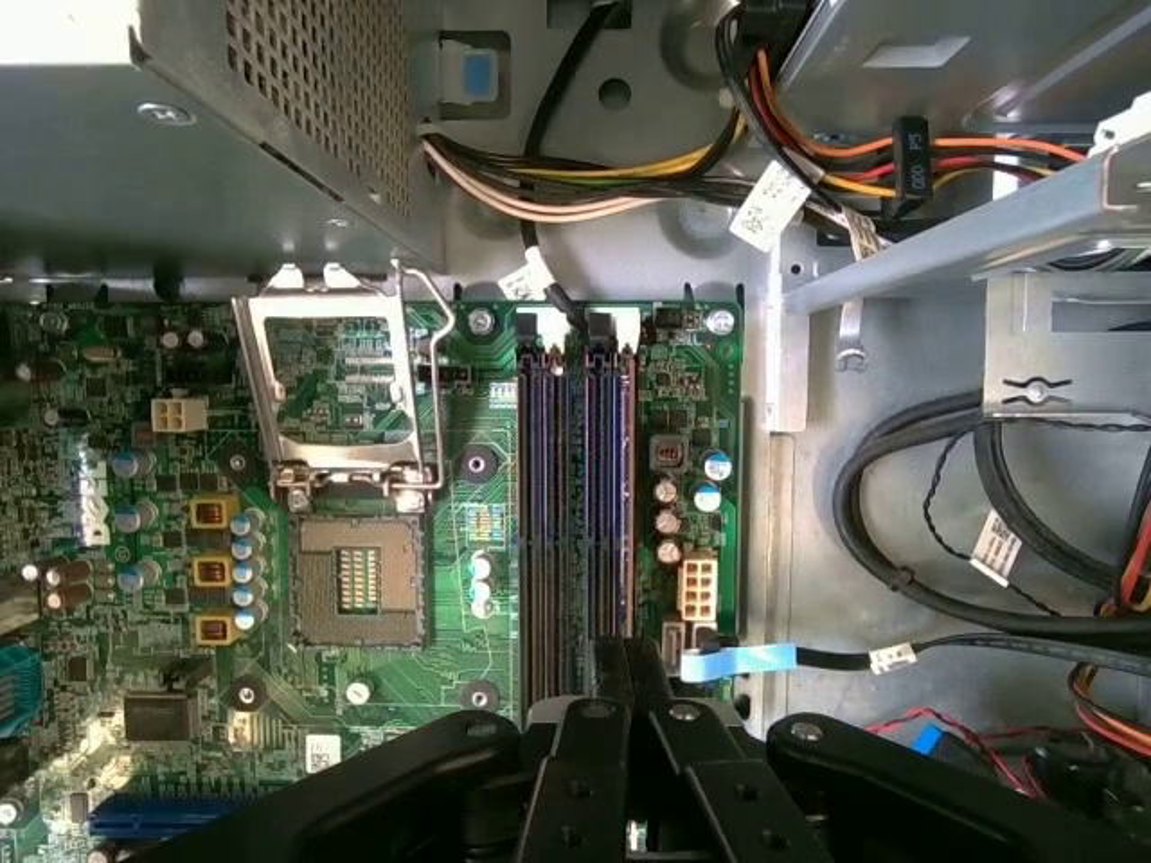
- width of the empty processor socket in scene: 0.039 m
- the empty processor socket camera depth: 0.221 m
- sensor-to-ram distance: 0.212 m
